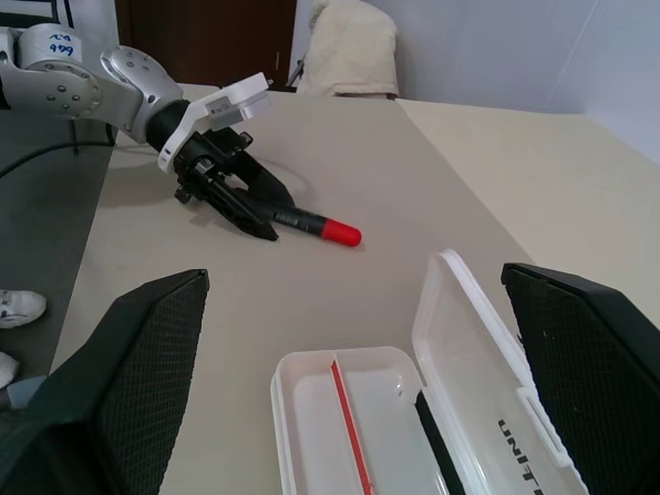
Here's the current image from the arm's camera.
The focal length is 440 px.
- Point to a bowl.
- There isn't a bowl in this view.
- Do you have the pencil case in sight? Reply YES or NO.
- YES
